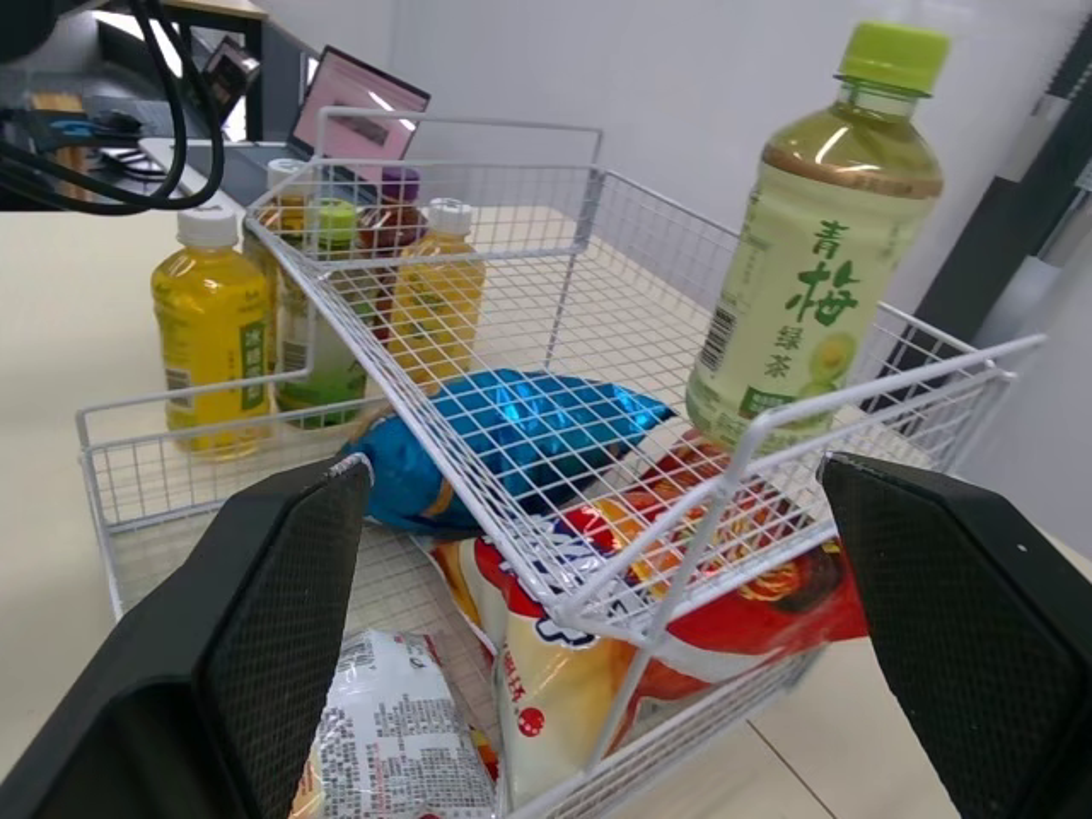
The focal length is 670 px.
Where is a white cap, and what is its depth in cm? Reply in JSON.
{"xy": [210, 226], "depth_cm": 37.7}
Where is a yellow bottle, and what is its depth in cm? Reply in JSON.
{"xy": [210, 294], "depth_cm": 38.5}
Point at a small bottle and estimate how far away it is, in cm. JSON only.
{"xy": [393, 226], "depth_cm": 42.8}
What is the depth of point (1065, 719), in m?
0.06
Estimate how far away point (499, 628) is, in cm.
33.7
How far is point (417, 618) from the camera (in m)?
0.38
